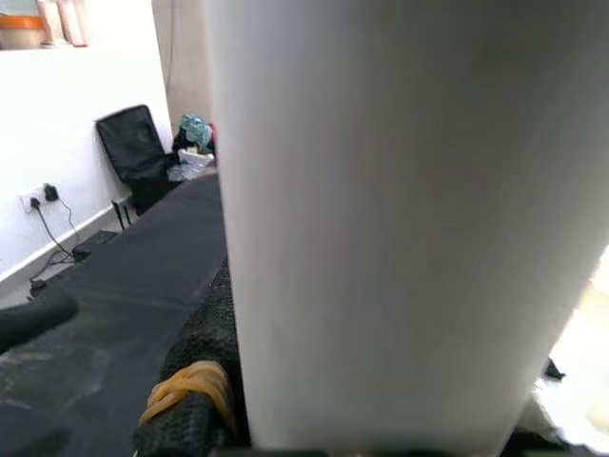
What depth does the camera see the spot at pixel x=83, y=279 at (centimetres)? The spot at pixel x=83, y=279 sits about 38.6 centimetres away.
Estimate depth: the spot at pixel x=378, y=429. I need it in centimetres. Close to 6.4 centimetres.
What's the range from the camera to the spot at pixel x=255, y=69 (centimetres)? About 4.8 centimetres.
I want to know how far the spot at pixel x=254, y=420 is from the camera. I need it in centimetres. Roughly 7.1 centimetres from the viewpoint.
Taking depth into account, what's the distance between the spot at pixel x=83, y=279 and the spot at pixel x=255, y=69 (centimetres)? Around 40.8 centimetres, point to point.
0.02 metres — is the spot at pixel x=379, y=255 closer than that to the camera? no
